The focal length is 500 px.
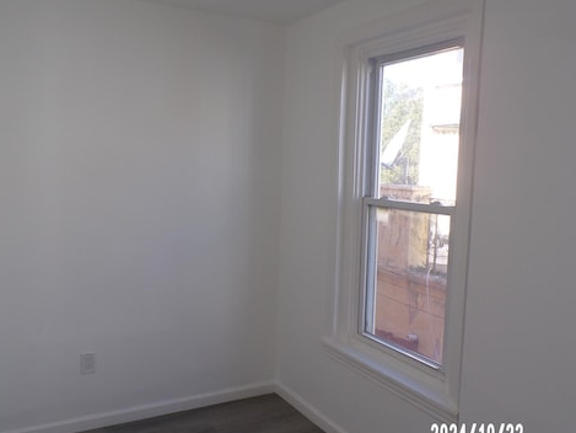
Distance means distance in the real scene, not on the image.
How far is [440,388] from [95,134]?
2229 mm

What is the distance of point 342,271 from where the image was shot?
298 centimetres

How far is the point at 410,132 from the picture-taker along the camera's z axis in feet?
8.53

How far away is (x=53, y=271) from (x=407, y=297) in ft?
6.31

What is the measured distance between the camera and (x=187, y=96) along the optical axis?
305cm

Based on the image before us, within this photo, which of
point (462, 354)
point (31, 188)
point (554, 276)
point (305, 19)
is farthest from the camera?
point (305, 19)

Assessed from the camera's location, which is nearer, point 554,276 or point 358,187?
point 554,276

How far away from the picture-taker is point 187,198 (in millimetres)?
3113

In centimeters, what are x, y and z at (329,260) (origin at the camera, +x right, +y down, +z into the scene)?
(24, 26, 300)

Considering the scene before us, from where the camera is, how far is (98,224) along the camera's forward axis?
2.84 m

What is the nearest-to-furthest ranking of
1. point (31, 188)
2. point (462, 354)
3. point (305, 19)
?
point (462, 354)
point (31, 188)
point (305, 19)

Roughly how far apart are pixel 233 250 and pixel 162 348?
762mm

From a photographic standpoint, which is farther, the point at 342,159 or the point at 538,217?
the point at 342,159

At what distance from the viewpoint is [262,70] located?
3302mm

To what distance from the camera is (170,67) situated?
9.78ft

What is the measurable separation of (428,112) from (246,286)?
64.1 inches

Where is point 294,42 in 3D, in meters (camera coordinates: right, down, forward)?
(0.04, -1.13, 3.29)

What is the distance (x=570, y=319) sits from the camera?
1758 mm

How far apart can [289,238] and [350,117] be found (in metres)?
0.94

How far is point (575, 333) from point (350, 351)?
52.5 inches

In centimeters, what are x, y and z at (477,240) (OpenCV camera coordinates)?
(76, 10, 208)

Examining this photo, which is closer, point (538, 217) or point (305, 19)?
point (538, 217)

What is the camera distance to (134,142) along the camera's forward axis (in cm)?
291
